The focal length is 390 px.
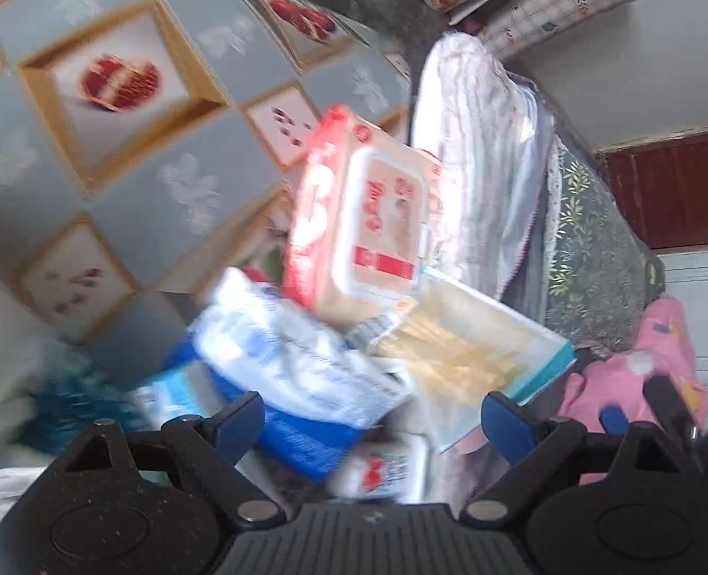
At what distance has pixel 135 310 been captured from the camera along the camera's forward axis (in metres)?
0.220

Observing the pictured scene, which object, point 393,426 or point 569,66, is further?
point 569,66

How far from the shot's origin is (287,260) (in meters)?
0.274

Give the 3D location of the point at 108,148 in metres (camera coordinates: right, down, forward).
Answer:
(-0.165, -0.095, 0.211)

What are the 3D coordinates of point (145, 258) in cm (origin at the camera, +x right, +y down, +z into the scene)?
(-13.6, -2.0, 22.7)

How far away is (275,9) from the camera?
0.298m

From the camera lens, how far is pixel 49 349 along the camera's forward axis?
14.4 cm

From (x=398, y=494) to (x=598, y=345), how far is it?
22.25 inches

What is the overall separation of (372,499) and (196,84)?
1.128 ft

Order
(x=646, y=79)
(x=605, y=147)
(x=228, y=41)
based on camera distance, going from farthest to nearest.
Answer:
(x=605, y=147) → (x=646, y=79) → (x=228, y=41)

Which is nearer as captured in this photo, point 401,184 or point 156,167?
point 156,167

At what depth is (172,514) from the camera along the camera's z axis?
0.053 meters

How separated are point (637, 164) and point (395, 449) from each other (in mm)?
2778

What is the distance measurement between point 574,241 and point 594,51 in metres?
1.759

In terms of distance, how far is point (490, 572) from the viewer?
41 mm

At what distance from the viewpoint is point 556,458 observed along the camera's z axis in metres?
0.074

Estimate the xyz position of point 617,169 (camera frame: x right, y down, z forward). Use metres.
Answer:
(1.817, -0.857, 2.181)

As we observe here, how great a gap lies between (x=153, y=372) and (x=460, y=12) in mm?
1694

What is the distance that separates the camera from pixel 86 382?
0.518 ft

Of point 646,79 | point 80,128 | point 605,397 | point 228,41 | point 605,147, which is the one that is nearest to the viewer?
point 80,128

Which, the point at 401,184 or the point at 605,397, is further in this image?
the point at 605,397

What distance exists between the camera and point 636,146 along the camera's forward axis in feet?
6.746

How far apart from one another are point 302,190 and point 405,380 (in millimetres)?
155
